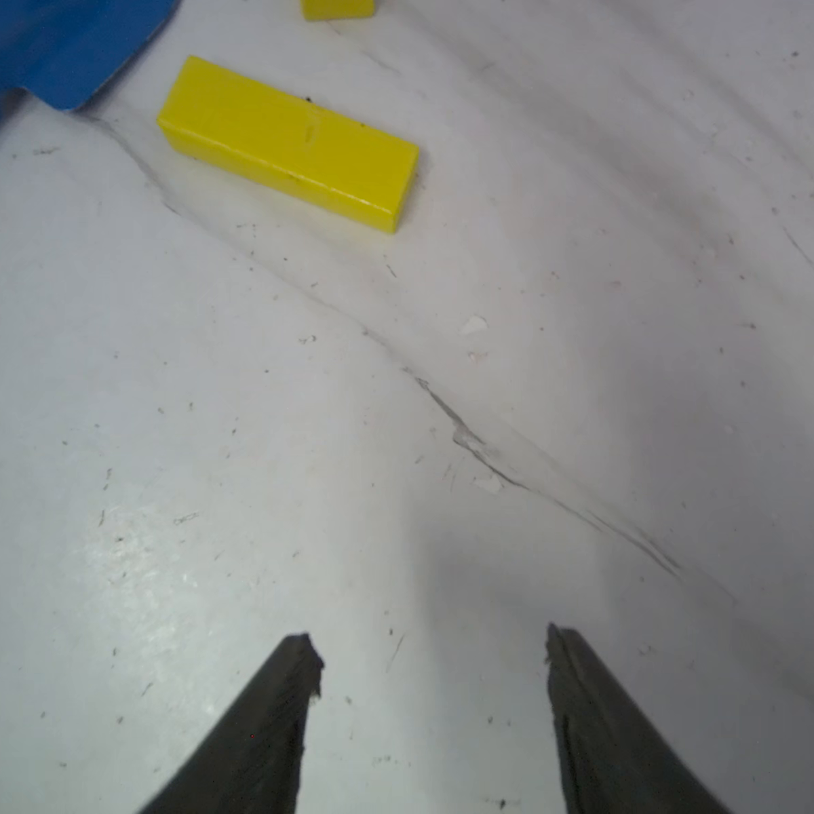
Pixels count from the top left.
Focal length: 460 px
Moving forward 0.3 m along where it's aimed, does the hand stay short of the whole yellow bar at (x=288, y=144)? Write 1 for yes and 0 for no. 0
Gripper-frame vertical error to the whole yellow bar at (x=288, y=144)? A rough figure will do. up by 4 in
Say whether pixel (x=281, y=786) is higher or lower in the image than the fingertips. lower
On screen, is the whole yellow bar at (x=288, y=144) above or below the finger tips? above
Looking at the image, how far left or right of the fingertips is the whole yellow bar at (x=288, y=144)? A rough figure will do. left by 2 in
